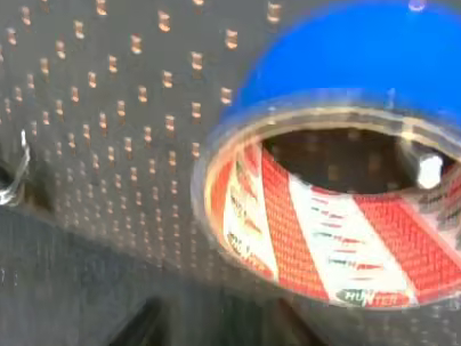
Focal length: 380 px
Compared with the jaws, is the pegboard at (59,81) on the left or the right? The pegboard at (59,81)? left.
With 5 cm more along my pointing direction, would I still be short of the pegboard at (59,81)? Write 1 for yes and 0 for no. 1
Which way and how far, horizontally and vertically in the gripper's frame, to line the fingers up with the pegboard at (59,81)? It's 8.0 cm left and 3.3 cm up.
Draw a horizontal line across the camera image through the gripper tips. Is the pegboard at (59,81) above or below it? The pegboard at (59,81) appears above the gripper tips in the camera image.
